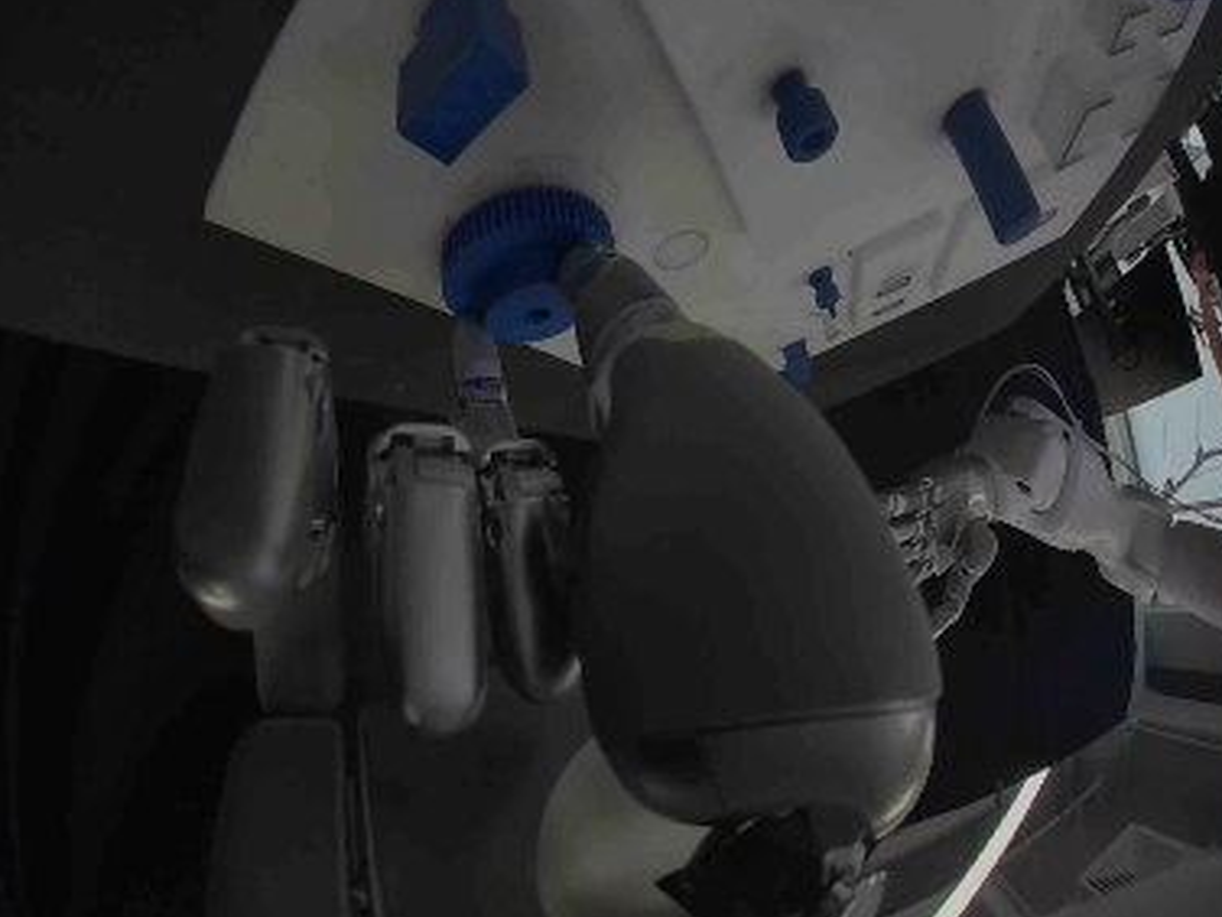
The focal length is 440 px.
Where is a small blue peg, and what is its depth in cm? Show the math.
Position in the image: (804, 118)
Opposite edges: (781, 76), (821, 155)
Apparent span = sqrt((821 - 781)^2 + (155 - 76)^2) = 89 px
True span ≈ 1.7 cm
Depth = focal length * true span / apparent span = 440 * 1.7 / 89 = 8.4 cm
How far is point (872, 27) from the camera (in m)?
0.073
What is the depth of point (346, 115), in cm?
8.5
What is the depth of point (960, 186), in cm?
15.6
